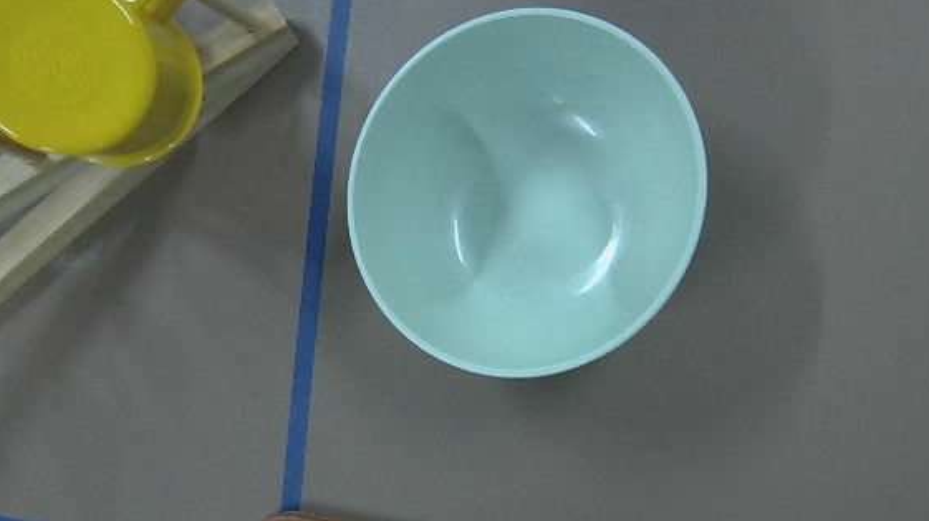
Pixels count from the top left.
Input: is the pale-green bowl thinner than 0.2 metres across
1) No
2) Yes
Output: 2) Yes
